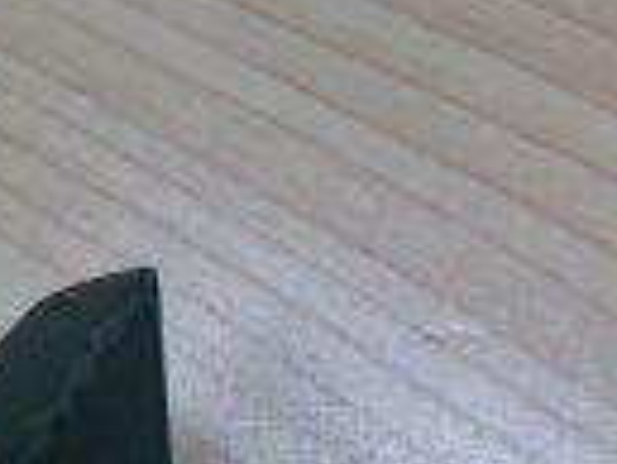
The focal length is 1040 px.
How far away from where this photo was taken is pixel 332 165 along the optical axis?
0.418ft

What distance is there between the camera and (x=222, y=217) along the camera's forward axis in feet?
0.410

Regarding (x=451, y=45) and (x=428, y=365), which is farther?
(x=451, y=45)

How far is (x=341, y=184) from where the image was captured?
0.413 feet

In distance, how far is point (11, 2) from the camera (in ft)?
0.479

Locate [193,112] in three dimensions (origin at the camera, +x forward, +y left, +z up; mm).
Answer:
(134, 14, 15)

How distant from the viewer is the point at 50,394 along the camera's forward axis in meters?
0.073

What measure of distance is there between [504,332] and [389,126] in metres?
0.031

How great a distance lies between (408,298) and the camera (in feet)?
0.384

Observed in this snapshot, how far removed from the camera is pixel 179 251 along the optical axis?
4.85 inches

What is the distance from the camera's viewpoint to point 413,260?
11.9 cm

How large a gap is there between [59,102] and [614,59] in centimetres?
7.1

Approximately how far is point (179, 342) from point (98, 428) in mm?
41

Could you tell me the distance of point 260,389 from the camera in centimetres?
11.3

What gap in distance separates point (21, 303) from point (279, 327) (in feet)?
0.098

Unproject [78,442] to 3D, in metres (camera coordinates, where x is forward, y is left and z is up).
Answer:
(0.074, 0.016, -0.015)

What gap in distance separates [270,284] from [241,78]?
0.100ft

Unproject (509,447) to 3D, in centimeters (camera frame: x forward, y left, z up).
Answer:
(10.6, -2.1, -2.3)

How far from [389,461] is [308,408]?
1.1cm

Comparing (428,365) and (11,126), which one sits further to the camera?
(11,126)
